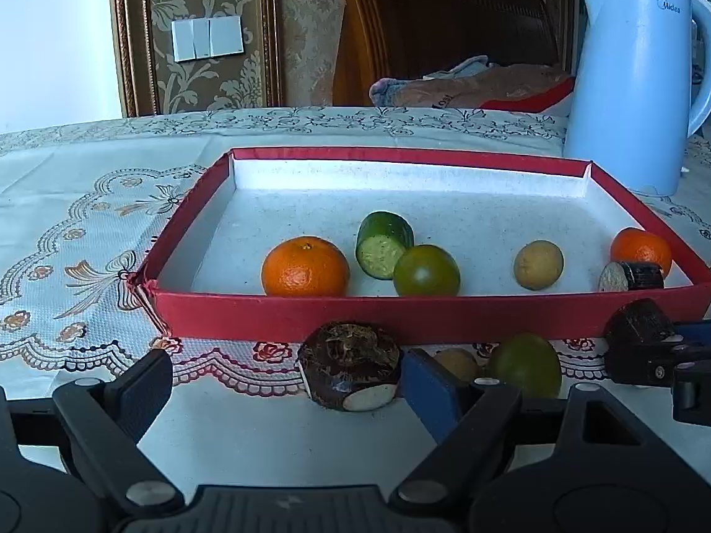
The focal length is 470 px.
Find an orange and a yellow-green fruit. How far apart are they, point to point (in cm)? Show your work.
Orange: at (305, 265), depth ≈ 22.0 cm
Yellow-green fruit: at (539, 265), depth ≈ 22.7 cm
Offset in the image plane ≈ 12.9 cm
Depth offset = 22.7 - 22.0 = 0.7 cm
Distance = √(offset in the image plane² + depth offset²) = √(12.9² + 0.7²) = 12.9 cm
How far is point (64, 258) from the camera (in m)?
0.293
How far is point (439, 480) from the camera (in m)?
0.060
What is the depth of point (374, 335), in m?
0.188
